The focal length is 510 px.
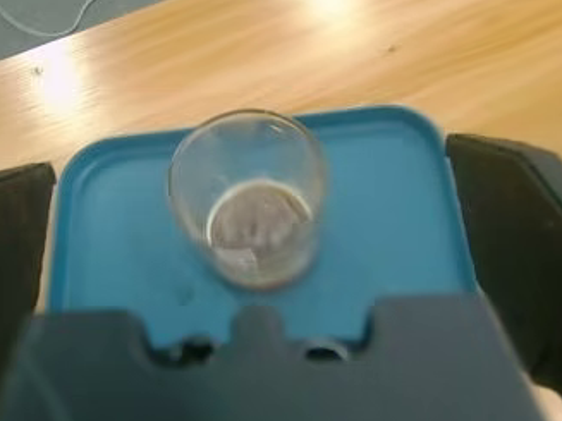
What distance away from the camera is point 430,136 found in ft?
1.030

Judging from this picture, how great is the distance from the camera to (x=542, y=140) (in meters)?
0.316

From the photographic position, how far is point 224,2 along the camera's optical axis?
0.374 metres

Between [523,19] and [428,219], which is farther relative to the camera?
[523,19]

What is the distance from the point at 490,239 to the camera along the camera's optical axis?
10.2cm

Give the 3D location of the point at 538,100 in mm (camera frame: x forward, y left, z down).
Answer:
(326, -160, -68)

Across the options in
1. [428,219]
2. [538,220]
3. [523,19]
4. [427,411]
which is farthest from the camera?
[523,19]

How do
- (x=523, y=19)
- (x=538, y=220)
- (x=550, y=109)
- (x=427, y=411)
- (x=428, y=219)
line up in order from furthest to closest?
(x=523, y=19) → (x=550, y=109) → (x=428, y=219) → (x=538, y=220) → (x=427, y=411)

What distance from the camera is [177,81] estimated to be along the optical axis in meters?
0.351

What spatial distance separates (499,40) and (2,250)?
34.1cm

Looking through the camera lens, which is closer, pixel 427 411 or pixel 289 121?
pixel 427 411

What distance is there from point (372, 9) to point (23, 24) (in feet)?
4.462

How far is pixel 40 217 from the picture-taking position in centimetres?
10.8

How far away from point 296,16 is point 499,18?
13.7 centimetres

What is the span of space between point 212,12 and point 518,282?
0.333 meters

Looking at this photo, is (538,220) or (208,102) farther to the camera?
(208,102)

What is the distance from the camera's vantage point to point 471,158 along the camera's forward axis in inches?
4.25

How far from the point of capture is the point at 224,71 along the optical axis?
0.351m

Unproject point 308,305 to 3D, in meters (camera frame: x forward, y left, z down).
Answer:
(0.287, -0.015, 0.053)

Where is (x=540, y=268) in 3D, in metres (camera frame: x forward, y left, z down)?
(0.087, -0.043, 0.010)

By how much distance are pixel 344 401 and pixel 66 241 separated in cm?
29.5

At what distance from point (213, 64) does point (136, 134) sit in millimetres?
77

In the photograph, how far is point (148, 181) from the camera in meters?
0.322
